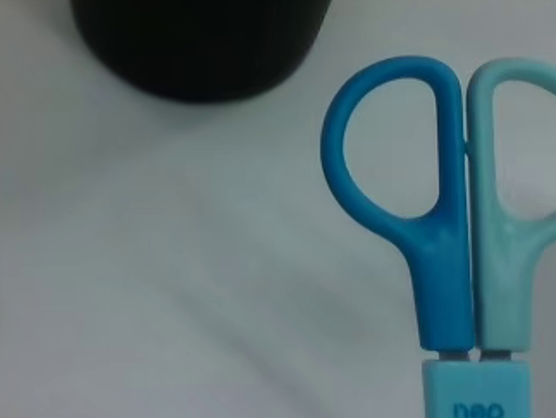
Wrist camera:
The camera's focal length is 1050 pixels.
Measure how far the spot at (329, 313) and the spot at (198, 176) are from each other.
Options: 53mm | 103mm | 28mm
53mm
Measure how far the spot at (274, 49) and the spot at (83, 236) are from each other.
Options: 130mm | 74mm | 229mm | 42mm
74mm
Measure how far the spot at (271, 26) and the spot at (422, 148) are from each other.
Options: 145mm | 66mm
66mm
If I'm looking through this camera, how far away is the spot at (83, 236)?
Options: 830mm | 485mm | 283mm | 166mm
283mm
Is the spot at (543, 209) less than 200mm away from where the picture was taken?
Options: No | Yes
No
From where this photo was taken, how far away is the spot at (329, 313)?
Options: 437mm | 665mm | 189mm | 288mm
288mm
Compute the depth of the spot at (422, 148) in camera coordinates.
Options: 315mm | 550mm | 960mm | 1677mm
315mm
